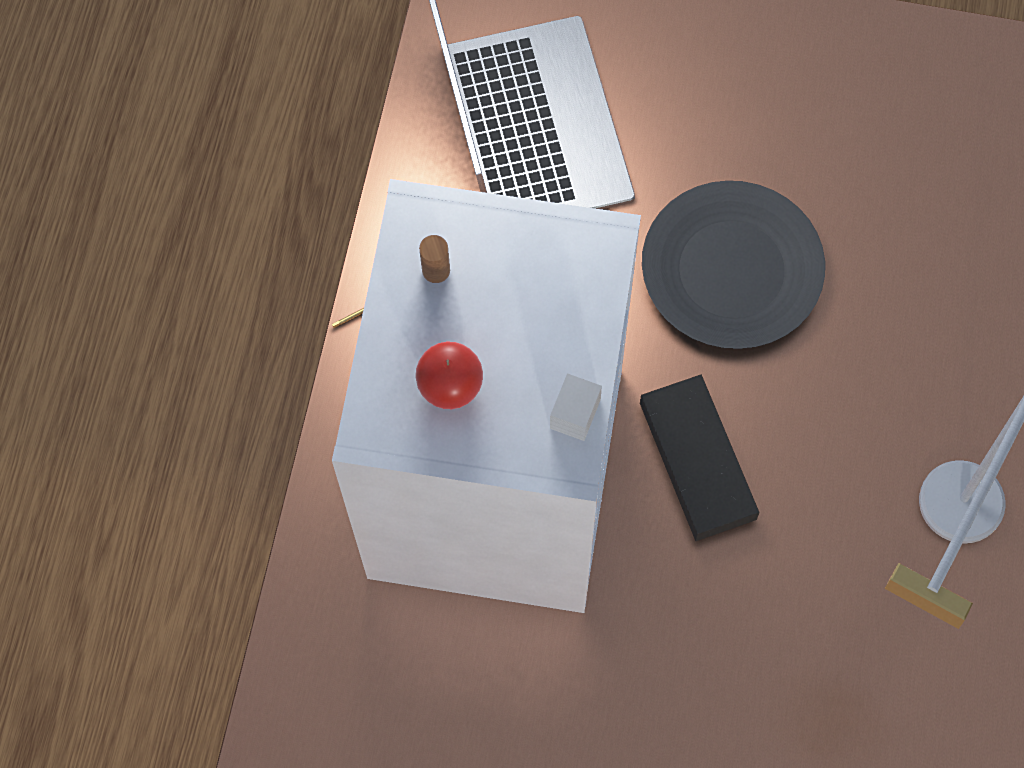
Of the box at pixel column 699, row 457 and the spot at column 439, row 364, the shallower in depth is the spot at column 439, row 364.
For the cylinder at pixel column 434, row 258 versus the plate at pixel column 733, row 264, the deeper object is the plate.
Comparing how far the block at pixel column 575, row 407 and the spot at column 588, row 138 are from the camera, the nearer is the block at pixel column 575, row 407.
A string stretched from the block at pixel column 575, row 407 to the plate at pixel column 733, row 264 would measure 2.3 ft.
